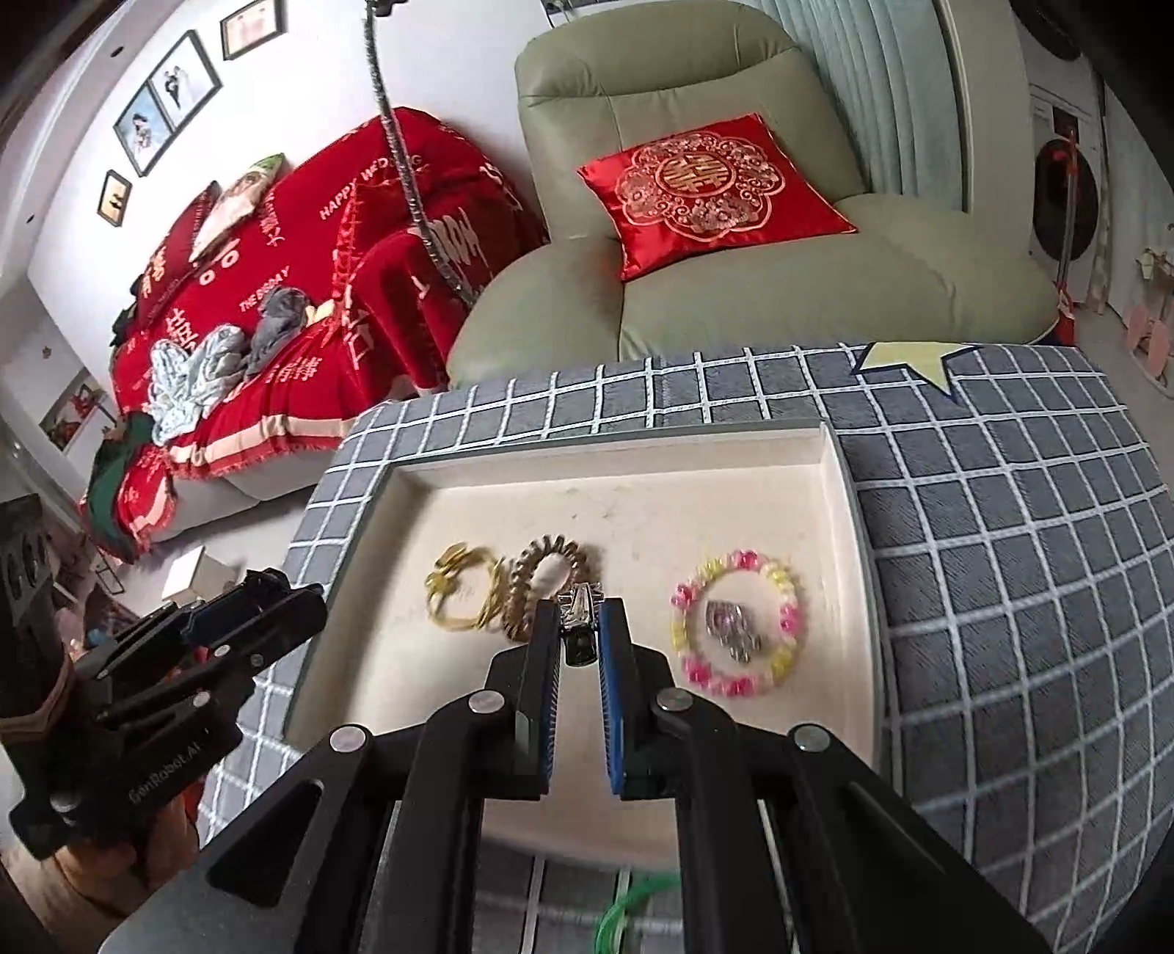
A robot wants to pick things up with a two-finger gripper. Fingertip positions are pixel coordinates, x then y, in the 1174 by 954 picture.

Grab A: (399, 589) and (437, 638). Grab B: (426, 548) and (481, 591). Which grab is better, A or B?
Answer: B

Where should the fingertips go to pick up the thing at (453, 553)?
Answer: [[431, 561], [467, 579]]

